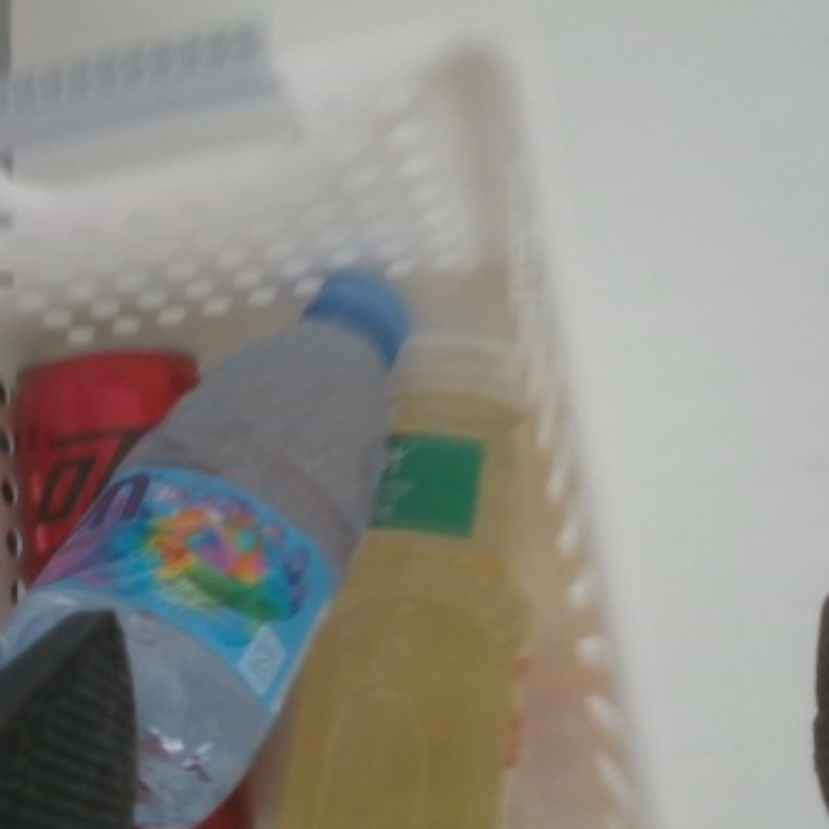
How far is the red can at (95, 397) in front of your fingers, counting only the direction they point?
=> Close to 8.2 inches.
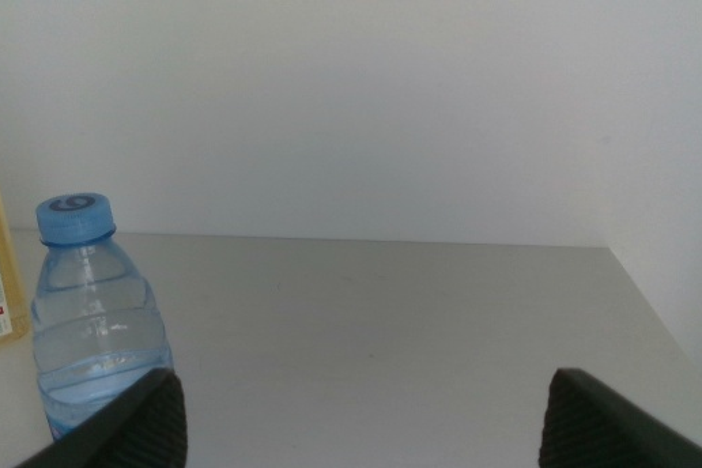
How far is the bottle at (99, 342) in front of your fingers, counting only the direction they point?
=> Close to 6.2 inches.
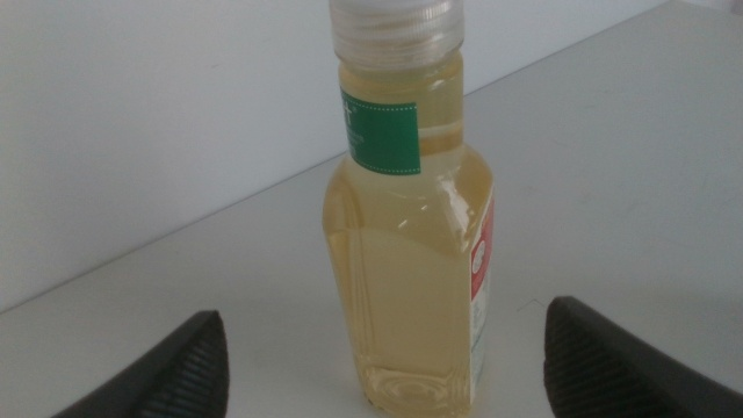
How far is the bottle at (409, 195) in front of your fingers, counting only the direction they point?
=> Close to 2.6 inches.
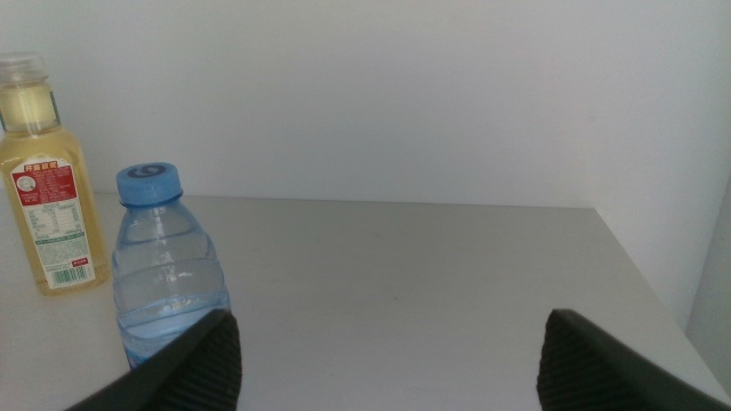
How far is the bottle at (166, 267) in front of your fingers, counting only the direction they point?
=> Close to 6.4 inches.
